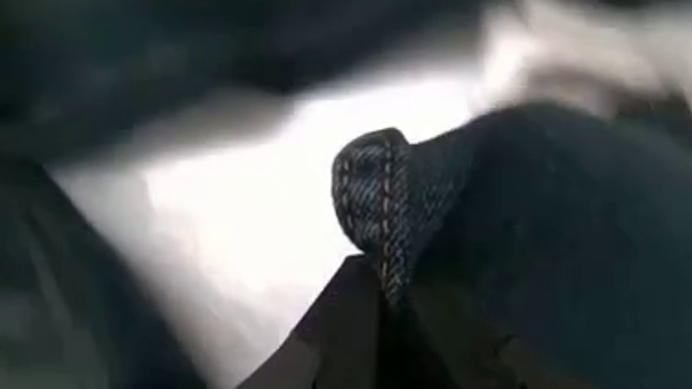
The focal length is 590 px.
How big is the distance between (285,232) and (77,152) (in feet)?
0.493

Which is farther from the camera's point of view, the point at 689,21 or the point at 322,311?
the point at 689,21

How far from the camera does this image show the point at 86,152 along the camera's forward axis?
1.228 ft

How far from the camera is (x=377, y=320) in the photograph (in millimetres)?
80

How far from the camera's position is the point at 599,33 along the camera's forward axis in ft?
0.994

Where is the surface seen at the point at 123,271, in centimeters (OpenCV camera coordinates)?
(-13.6, 4.7, 35.8)

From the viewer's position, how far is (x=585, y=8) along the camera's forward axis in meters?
0.304

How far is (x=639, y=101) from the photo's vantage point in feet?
0.971

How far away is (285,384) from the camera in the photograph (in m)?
0.062

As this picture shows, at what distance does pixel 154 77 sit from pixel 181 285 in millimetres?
123

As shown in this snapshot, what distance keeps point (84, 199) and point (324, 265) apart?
6.65 inches

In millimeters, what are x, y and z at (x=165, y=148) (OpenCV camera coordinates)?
(-114, -29, 369)

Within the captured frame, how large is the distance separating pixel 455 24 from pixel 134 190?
0.219m

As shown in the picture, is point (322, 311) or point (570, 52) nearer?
point (322, 311)

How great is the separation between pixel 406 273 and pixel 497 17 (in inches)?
10.21

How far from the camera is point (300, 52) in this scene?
0.333 metres

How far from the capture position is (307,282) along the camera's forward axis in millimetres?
329

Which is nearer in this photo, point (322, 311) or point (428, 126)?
point (322, 311)

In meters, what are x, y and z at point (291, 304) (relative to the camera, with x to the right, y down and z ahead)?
(-0.031, 0.060, 0.329)

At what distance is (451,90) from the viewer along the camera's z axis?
0.324m

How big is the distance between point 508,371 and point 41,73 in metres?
0.337
